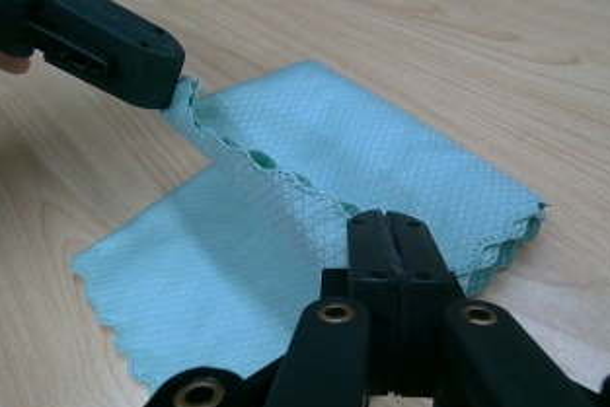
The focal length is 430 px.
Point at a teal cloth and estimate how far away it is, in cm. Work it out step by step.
Location: (201, 277)
Opposite edges: (81, 275), (454, 142)
Size in the image = sqrt((454 - 81)^2 + (275 - 142)^2) = 396 px
Actual size ≈ 15.6 cm
Distance from the camera = focal length * actual size / size in the image = 430 * 15.6 / 396 = 16.9 cm
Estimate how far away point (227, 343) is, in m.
0.147
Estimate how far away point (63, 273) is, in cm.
17.5
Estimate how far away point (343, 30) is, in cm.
24.2
